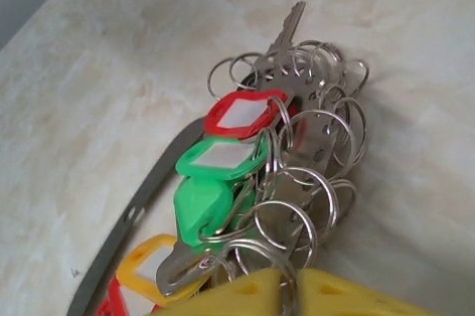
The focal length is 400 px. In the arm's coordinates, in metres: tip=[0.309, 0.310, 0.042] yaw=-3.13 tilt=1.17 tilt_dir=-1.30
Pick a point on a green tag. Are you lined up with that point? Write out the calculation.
Green tag: pixel (221, 159)
Going straight down, the gripper lands at: (344, 315)
Error right in the image ≈ -0.029 m
Error up in the image ≈ 0.049 m
Image right, in the arm's axes = (cos(yaw), sin(yaw)) = (cos(-3.13), sin(-3.13)) = (-1.000, -0.012)
Image up, in the arm's axes = (-sin(yaw), cos(yaw)) = (0.012, -1.000)
Move = error right * image right + error up * image up = -0.029 * (-1.000, -0.012) + 0.049 * (0.012, -1.000) = (0.030, -0.049) m
Goal = tip + move = (0.309, 0.310) + (0.030, -0.049) = (0.339, 0.261) m
Length of the move = sqrt(0.030^2 + (-0.049)^2) = 0.057 m
Lined up (within 0.02 m)? 0.057 >= 0.02, so no
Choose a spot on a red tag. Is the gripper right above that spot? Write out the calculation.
Red tag: pixel (240, 115)
Going straight down, the gripper lands at: (344, 315)
Error right in the image ≈ -0.024 m
Error up in the image ≈ 0.069 m
Image right, in the arm's axes = (cos(yaw), sin(yaw)) = (cos(-3.13), sin(-3.13)) = (-1.000, -0.012)
Image up, in the arm's axes = (-sin(yaw), cos(yaw)) = (0.012, -1.000)
Move = error right * image right + error up * image up = -0.024 * (-1.000, -0.012) + 0.069 * (0.012, -1.000) = (0.025, -0.069) m
Goal = tip + move = (0.309, 0.310) + (0.025, -0.069) = (0.334, 0.241) m
Length of the move = sqrt(0.025^2 + (-0.069)^2) = 0.073 m
Lined up (within 0.02 m)? 0.073 >= 0.02, so no
